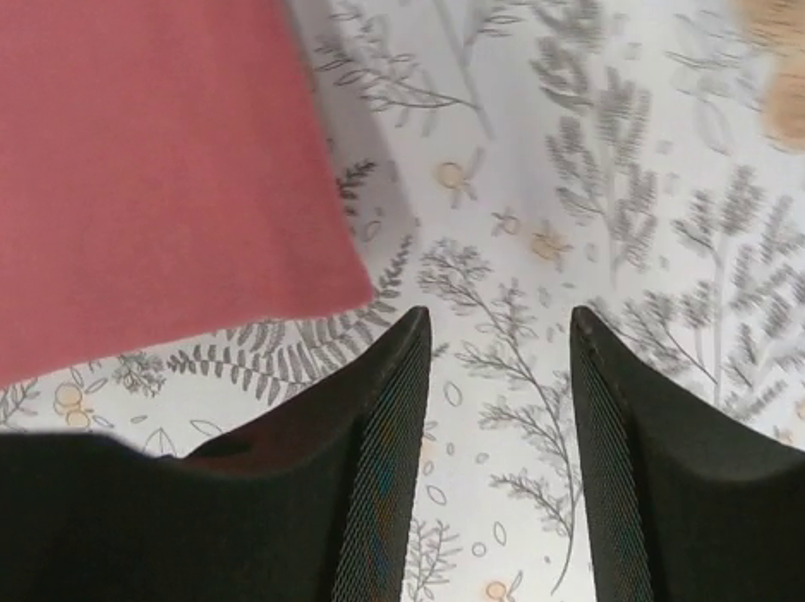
the red cloth at (148, 196) side relative to gripper (left/right)	Left
